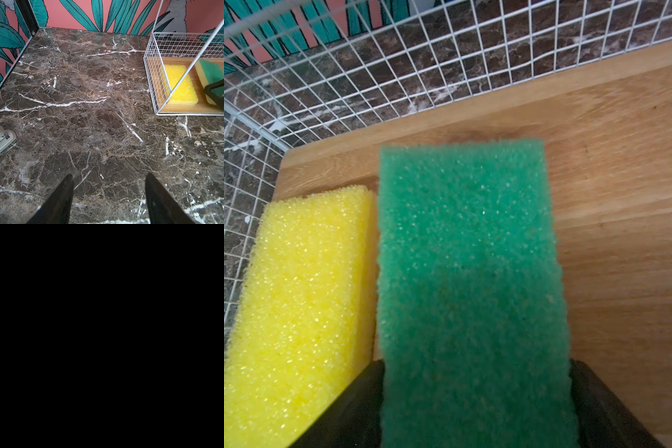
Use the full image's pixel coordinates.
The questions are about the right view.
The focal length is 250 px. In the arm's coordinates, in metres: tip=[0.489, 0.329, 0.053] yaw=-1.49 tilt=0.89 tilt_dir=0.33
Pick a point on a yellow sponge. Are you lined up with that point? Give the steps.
Yellow sponge: at (300, 303)
Spot straight below the gripper: (471, 375)
Error right in the image ≈ -0.084 m
Error up in the image ≈ 0.028 m
Image right, in the arm's axes = (cos(yaw), sin(yaw)) = (cos(-1.49), sin(-1.49)) = (0.081, -0.997)
Image up, in the arm's axes = (-sin(yaw), cos(yaw)) = (0.997, 0.081)
Move = error right × image right + error up × image up = -0.084 × (0.081, -0.997) + 0.028 × (0.997, 0.081) = (0.021, 0.086) m
Goal = tip + move = (0.489, 0.329) + (0.021, 0.086) = (0.510, 0.415) m
Length of the move = √(0.021² + 0.086²) = 0.089 m
Lined up (within 0.02 m)? 0.089 ≥ 0.02, so no
